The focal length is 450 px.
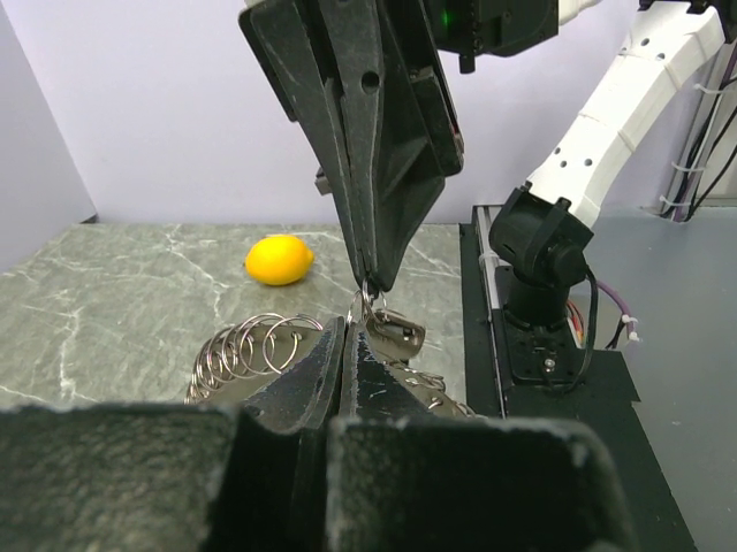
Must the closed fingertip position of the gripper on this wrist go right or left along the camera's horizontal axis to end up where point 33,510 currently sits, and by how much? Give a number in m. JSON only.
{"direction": "left", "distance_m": 0.016}

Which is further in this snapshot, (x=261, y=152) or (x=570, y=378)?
(x=261, y=152)

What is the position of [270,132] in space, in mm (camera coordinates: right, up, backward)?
(-158, 238, -731)

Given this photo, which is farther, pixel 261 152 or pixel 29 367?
pixel 261 152

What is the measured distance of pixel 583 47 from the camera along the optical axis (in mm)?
609

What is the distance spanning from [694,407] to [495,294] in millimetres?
227

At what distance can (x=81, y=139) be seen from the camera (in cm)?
78.2

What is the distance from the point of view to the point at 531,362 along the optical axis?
17.76 inches

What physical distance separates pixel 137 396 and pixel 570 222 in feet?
1.52

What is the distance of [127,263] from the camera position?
2.279ft

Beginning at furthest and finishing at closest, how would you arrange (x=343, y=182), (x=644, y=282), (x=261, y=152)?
(x=261, y=152) > (x=644, y=282) > (x=343, y=182)

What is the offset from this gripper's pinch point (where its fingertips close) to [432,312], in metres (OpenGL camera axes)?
(0.085, -0.023, -0.398)

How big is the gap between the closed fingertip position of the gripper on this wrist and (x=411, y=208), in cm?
7.7

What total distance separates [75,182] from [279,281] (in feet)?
1.67

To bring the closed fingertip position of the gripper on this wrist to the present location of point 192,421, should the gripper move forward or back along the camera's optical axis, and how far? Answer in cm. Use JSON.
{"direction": "back", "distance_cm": 11.6}

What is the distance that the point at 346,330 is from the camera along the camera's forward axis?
0.14 meters

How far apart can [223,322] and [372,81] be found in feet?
1.47

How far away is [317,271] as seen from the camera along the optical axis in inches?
25.12

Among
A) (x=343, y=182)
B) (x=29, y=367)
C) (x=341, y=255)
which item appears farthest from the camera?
(x=341, y=255)

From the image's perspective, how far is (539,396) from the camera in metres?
0.43

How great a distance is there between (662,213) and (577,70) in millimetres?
256

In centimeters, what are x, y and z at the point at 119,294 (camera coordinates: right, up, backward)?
(-34.6, -2.3, -62.5)

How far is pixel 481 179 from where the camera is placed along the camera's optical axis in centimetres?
73.5

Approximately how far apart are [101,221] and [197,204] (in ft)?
0.71

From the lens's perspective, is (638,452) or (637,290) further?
(637,290)

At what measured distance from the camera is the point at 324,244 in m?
0.70

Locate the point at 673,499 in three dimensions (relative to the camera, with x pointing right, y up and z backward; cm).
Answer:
(23.2, -16.7, -33.8)
